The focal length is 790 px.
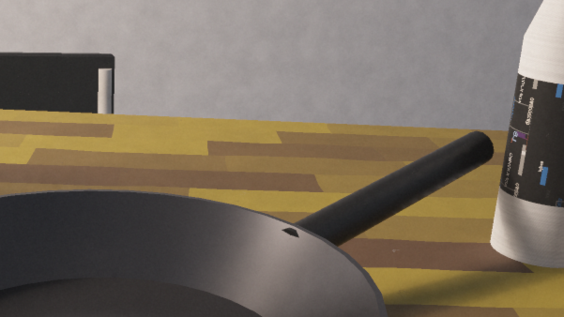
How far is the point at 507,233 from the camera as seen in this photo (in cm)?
50.9

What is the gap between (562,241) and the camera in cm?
49.5

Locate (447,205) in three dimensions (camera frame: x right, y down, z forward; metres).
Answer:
(0.125, 0.036, 0.602)

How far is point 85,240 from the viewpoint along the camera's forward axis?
1.396 ft

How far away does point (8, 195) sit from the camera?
415 mm

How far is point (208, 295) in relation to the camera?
1.352ft

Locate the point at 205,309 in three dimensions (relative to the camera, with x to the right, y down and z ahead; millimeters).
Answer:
(-38, 76, 398)

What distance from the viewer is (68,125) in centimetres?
74.6

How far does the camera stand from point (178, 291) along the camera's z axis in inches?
16.32

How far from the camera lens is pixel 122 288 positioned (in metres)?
0.412

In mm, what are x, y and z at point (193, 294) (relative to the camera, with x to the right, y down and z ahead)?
(-46, 71, 413)

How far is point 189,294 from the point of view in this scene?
411 millimetres
